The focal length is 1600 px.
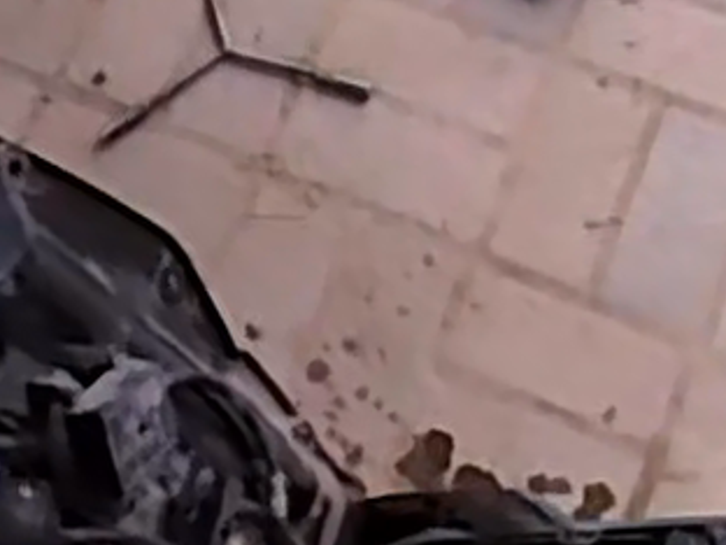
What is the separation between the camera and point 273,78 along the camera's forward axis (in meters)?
1.41

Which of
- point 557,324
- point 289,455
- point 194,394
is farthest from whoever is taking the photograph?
point 557,324

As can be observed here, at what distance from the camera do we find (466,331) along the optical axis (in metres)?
1.36

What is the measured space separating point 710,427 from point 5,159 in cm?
93.1

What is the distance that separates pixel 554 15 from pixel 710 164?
19.4cm

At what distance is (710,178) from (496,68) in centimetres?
21.1

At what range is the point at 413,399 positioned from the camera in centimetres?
135.7

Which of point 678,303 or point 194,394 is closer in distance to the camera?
point 194,394

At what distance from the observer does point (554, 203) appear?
1.39m

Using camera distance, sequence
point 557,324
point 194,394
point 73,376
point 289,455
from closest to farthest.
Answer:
point 73,376
point 194,394
point 289,455
point 557,324

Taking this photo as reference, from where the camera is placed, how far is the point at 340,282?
54.36 inches

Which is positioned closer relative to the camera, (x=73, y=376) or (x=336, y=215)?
(x=73, y=376)

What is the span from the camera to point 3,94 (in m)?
1.41

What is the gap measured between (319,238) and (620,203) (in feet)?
0.86

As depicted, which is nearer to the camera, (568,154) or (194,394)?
(194,394)

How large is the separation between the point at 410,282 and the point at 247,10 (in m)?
0.29

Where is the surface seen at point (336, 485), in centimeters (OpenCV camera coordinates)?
(-1.3, 10.1, 76.6)

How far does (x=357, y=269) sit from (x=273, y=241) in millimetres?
77

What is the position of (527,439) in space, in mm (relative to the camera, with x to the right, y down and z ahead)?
(137, 139, 1347)

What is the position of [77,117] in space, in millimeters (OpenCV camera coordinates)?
(-253, -137, 1410)

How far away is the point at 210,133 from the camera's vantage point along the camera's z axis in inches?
55.02

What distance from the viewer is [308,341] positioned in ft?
4.50

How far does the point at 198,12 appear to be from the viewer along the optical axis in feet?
4.67
